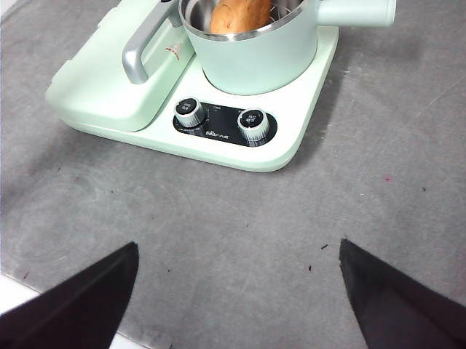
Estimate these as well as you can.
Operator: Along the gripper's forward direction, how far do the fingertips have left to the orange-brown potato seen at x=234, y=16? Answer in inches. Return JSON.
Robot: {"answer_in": 11.5}
